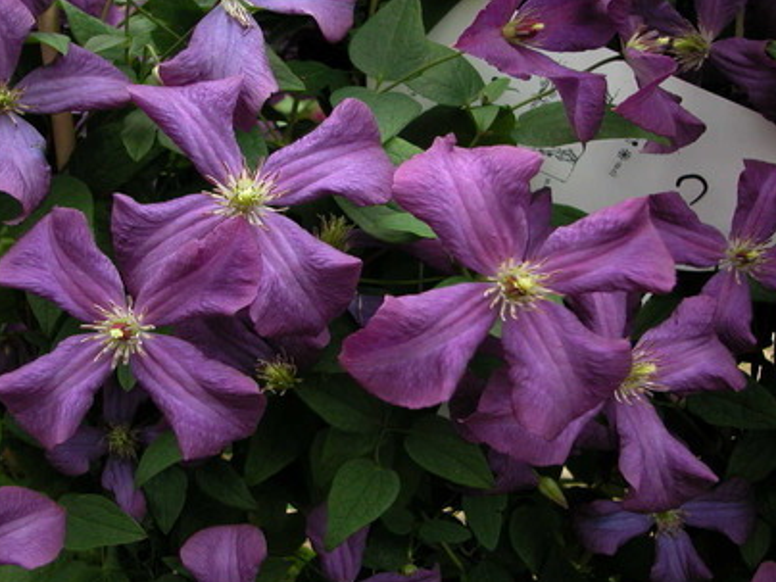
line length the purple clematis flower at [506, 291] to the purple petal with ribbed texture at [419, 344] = 2.9 centimeters
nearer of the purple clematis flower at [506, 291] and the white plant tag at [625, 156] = The purple clematis flower
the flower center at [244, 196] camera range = 45.6 centimeters
